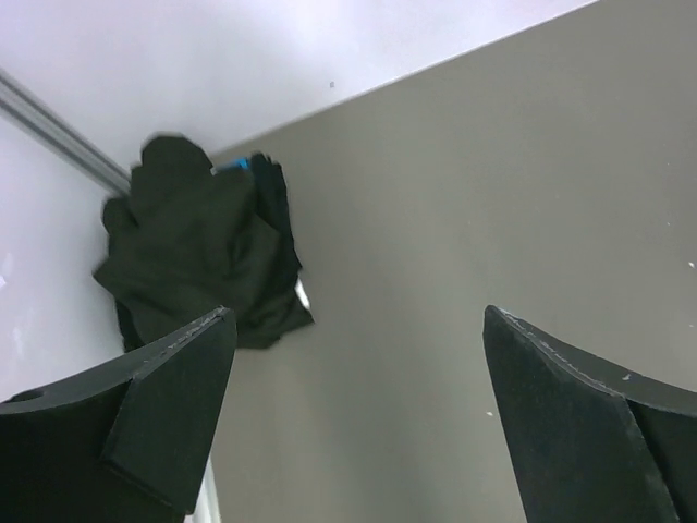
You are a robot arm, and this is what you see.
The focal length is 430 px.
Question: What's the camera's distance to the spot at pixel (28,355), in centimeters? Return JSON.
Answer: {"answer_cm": 39.4}

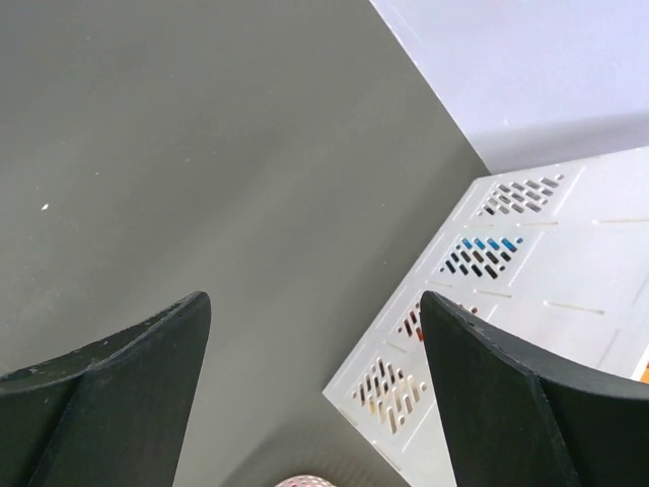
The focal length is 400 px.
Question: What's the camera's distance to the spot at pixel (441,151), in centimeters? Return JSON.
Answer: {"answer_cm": 49.8}

